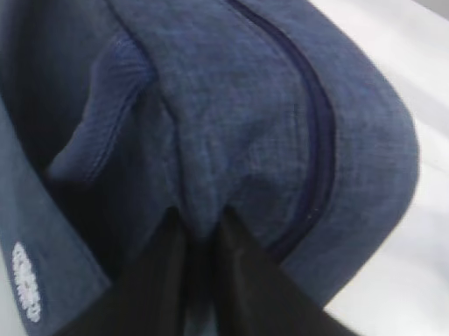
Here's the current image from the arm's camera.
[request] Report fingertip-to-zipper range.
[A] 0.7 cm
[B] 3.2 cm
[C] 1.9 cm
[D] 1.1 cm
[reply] B
